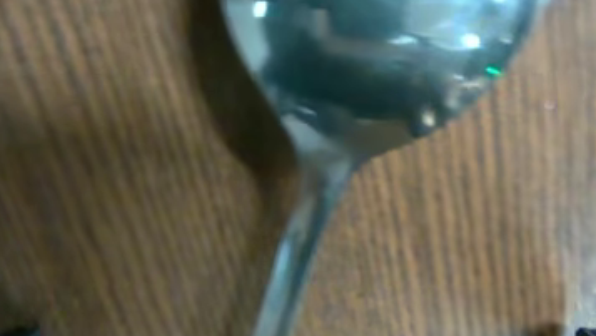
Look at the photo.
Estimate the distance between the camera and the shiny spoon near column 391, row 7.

0.067m.

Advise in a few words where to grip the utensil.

By its narrow handle.

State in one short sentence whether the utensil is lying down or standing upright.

It is lying down on the surface.

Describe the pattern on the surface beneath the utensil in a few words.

Brown wood grain with dark streaks.

